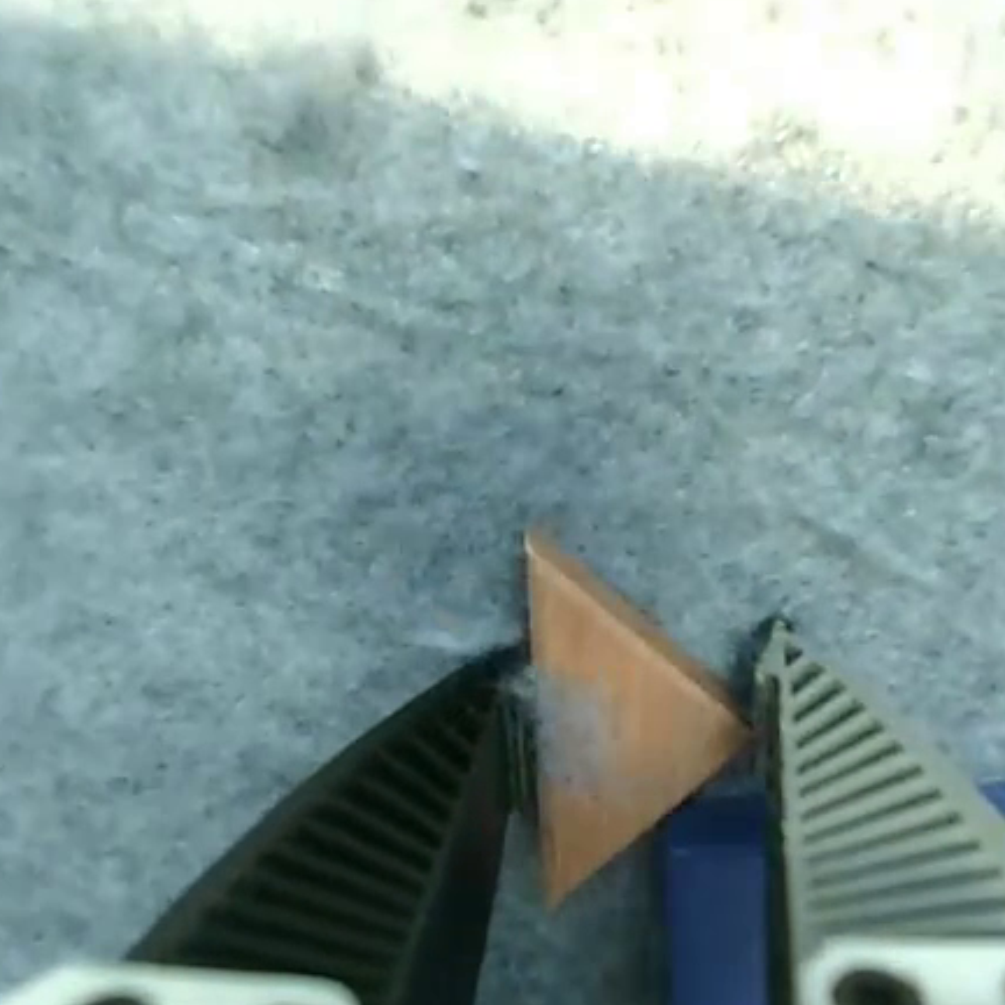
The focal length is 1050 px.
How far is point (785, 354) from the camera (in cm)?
10.3
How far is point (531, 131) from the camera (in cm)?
9.5
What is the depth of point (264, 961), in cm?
8.2
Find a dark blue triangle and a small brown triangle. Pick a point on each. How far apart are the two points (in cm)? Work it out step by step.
Dark blue triangle: pixel (726, 922), depth ≈ 12.3 cm
Small brown triangle: pixel (610, 713), depth ≈ 11.1 cm
Gap in the image plane ≈ 3.0 cm
Depth gap = 12.3 - 11.1 = 1.2 cm
Distance = √(gap in the image plane² + depth gap²) = √(3.0² + 1.2²) = 3.2 cm
